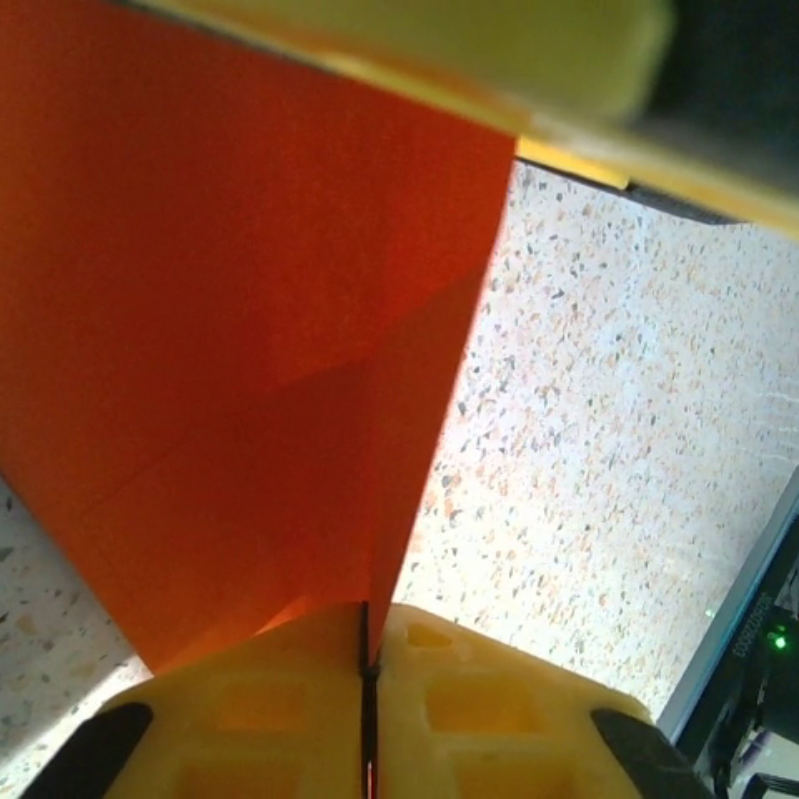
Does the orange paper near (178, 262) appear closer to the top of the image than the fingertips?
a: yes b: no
a: yes
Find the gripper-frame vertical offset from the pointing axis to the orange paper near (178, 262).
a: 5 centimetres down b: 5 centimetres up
b: 5 centimetres up
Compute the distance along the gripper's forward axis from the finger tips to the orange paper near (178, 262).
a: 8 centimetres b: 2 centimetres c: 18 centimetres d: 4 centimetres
b: 2 centimetres
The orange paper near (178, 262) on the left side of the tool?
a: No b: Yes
b: Yes
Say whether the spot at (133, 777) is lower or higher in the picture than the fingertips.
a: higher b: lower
b: lower
